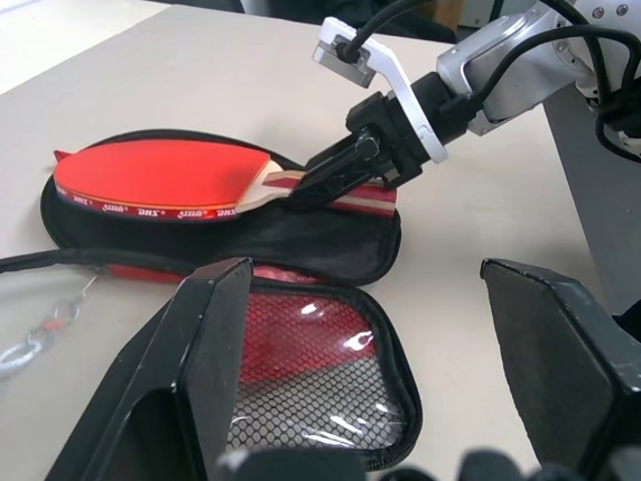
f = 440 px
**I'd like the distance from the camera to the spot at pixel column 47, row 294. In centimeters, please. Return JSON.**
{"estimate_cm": 28.8}

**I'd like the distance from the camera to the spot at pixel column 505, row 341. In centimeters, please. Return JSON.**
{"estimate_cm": 9.2}

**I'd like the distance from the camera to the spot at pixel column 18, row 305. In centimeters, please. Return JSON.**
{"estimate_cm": 28.1}

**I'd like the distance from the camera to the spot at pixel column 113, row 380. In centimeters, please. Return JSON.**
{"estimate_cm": 6.3}

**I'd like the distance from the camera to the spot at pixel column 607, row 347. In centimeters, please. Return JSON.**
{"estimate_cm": 6.2}

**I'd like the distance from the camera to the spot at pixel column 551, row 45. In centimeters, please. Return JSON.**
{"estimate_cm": 24.3}

